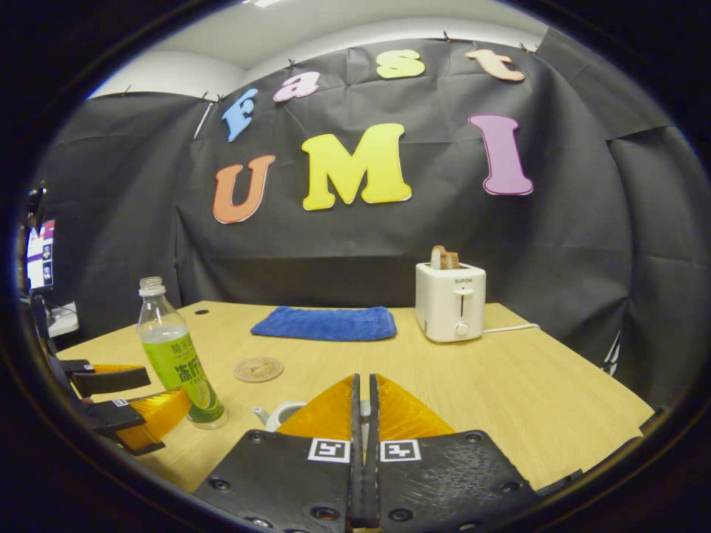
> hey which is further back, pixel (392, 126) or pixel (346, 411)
pixel (392, 126)
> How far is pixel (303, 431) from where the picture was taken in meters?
0.076 m
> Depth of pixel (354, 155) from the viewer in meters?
0.705 m
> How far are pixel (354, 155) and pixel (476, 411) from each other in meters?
0.808 m
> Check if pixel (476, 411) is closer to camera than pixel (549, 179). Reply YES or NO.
YES
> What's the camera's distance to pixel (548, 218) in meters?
0.502 m
